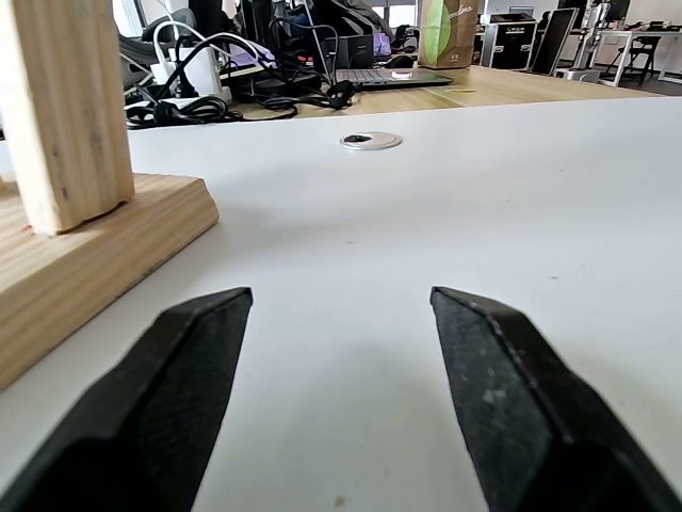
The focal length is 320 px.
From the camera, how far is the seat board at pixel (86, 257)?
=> Roughly 0.125 m
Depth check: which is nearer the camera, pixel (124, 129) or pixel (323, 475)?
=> Pixel (323, 475)
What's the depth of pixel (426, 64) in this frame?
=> Roughly 1.026 m
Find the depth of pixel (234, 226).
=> Roughly 0.185 m
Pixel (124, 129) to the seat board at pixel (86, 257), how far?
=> Roughly 0.065 m
